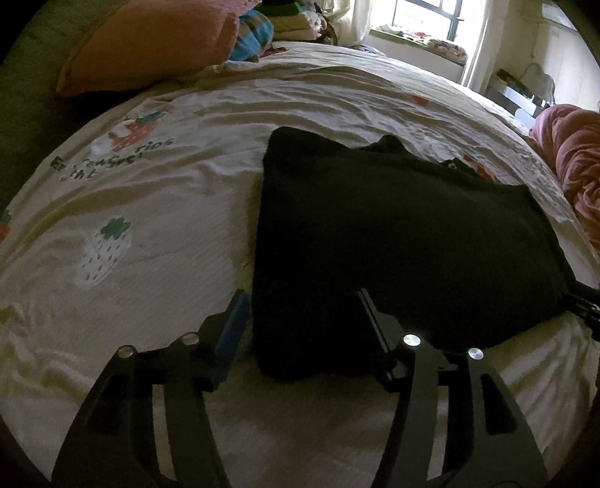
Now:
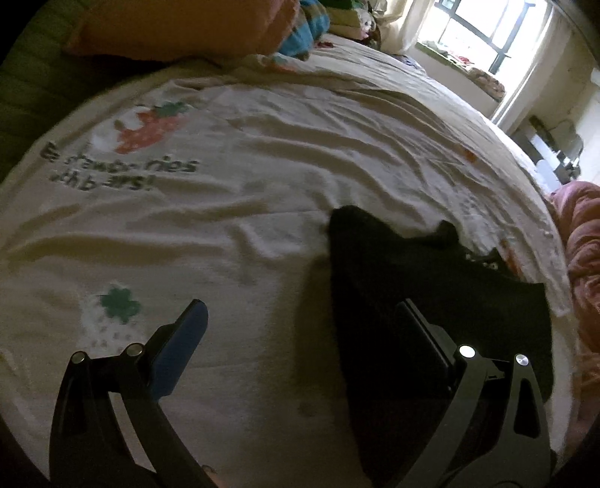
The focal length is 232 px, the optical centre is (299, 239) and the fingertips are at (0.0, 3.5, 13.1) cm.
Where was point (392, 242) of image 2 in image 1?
[325, 147]
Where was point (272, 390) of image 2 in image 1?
[229, 261]
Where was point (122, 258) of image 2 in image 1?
[118, 201]
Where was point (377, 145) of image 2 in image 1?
[319, 103]
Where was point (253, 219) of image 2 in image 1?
[215, 159]
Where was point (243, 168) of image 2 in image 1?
[207, 135]
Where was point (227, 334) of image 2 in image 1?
[192, 226]
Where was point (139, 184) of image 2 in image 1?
[131, 161]
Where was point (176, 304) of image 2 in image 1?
[157, 216]
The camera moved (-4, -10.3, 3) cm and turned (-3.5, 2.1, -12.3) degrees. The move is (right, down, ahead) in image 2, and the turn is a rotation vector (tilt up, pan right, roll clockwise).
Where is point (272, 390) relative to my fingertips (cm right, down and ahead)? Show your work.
Match in image 1: (229, 261)
Lens distortion: too large to triangulate
Depth by eye ≈ 12.6 cm
Right of the camera ≈ -1.7 cm
Down from the camera ≈ 9.8 cm
From the fingertips = (right, down, depth) - fingertips = (-1.7, 9.8, 12.6) - (0.0, 3.5, 13.1) = (-1.7, 6.3, -0.5) cm
Between the fingers? no
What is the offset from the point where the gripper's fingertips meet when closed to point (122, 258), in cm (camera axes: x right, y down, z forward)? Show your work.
Match in image 1: (118, 201)
Lens distortion: too large to triangulate
Depth by eye ≈ 13.9 cm
Right of the camera ≈ -13.7 cm
Down from the camera ≈ 1.5 cm
From the fingertips = (right, down, depth) - fingertips = (-13.7, 1.5, 13.9) - (0.0, 3.5, 13.1) = (-13.7, -2.0, 0.8) cm
Between the fingers? no
